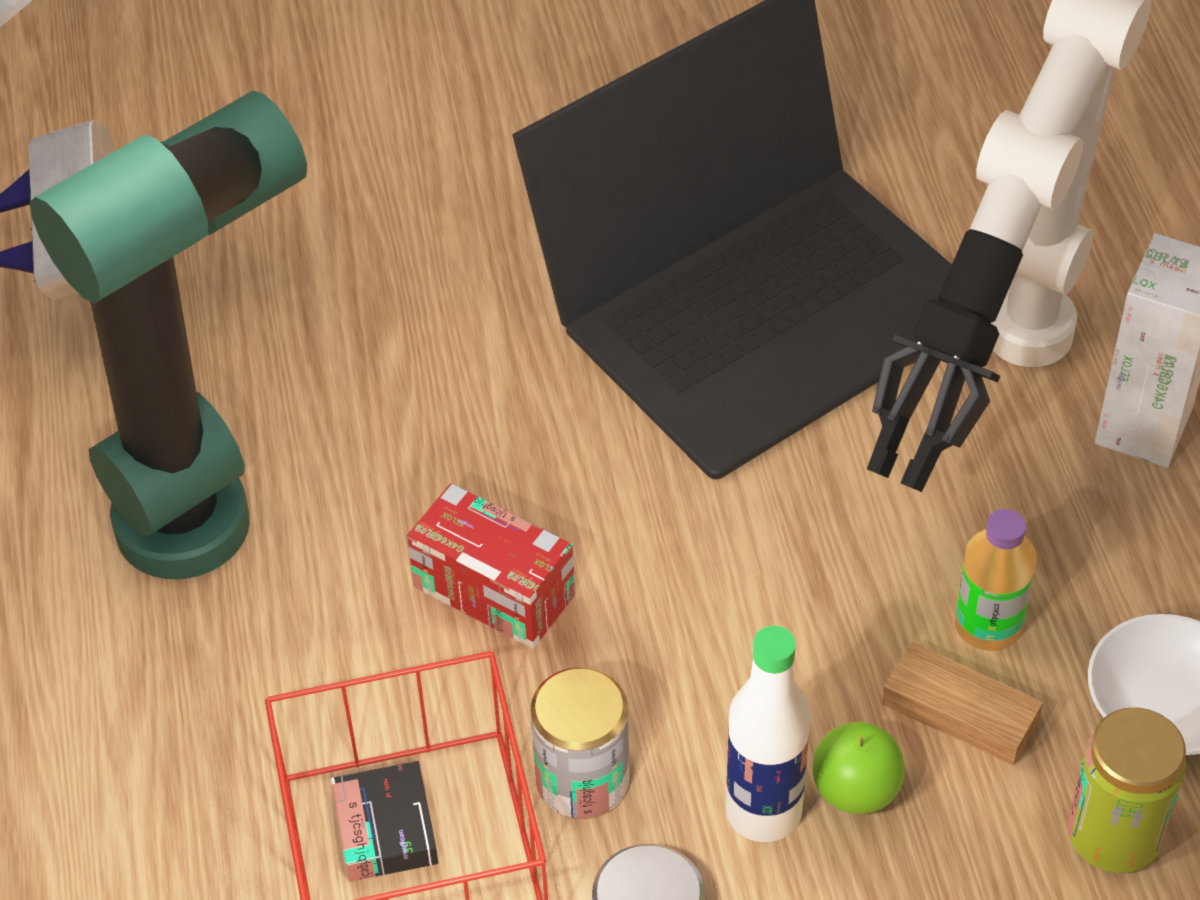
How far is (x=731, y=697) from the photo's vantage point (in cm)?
201.2

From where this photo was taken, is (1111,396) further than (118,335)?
Yes

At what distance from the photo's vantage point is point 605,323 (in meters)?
2.25

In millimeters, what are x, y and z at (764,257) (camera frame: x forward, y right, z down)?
(2295, 152, -178)

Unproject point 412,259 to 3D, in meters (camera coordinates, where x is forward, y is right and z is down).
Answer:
(2.320, -0.175, -0.178)

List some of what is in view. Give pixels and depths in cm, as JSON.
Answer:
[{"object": "bottle", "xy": [996, 583], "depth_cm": 196.2}]

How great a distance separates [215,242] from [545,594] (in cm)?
55.0

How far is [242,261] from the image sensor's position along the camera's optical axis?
2.32 metres

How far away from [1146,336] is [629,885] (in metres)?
0.62

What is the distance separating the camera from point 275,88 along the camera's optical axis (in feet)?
8.09

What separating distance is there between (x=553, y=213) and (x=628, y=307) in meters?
0.13

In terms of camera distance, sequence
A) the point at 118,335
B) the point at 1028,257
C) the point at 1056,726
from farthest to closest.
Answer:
the point at 1028,257
the point at 1056,726
the point at 118,335

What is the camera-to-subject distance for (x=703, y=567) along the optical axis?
2.09 metres

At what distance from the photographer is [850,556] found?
82.58 inches

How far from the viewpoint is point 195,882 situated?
1917 mm

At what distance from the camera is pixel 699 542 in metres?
2.11

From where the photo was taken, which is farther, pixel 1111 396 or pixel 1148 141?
pixel 1148 141

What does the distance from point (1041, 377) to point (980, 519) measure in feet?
0.56
